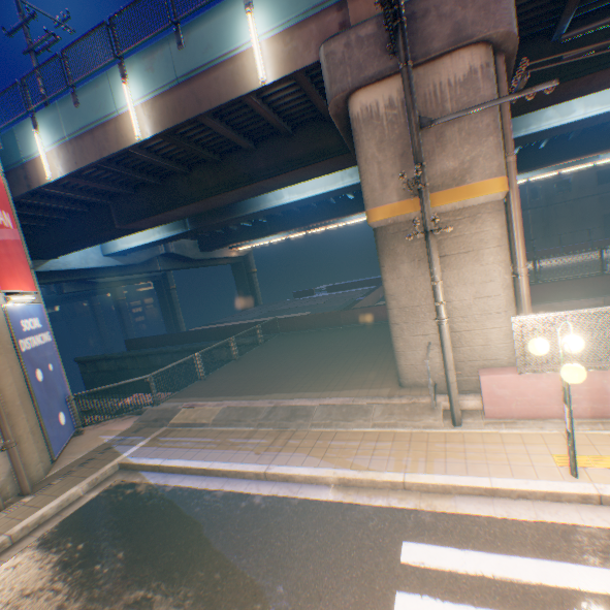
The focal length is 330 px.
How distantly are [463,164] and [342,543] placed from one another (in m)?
7.95

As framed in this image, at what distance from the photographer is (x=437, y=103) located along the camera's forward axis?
756 cm

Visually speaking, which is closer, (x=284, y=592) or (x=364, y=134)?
(x=284, y=592)

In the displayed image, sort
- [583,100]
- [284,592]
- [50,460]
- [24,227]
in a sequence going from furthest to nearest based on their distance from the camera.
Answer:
[24,227]
[583,100]
[50,460]
[284,592]

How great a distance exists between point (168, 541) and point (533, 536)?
5.72m

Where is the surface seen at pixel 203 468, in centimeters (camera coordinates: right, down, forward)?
(-228, 370, 746)

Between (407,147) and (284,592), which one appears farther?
(407,147)

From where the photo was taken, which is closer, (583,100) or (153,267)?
(583,100)

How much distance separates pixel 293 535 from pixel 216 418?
17.1 ft

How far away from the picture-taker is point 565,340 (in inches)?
196

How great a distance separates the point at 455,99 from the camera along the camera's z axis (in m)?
7.41

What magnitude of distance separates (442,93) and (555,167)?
27.8 m

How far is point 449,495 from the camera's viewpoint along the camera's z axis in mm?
5353

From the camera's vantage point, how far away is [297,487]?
20.9 ft

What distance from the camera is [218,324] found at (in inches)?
1278

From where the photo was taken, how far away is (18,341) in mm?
8837

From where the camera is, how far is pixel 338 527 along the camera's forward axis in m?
5.22

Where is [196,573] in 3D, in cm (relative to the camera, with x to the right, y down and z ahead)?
(-163, 406, 494)

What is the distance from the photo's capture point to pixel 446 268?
8128 mm

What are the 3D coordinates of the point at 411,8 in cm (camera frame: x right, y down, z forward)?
(236, -653, 738)

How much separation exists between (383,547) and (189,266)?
1391 inches

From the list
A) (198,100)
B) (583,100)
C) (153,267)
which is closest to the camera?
(198,100)

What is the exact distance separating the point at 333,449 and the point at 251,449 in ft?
6.76
